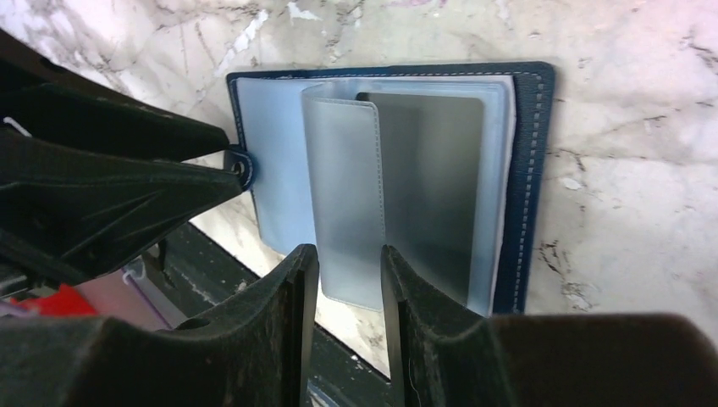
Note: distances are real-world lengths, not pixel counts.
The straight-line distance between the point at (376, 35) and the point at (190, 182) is 4.1 in.
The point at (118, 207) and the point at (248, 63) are 3.7 in apart.
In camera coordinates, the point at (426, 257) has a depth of 6.0 in.
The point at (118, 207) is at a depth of 6.3 in.
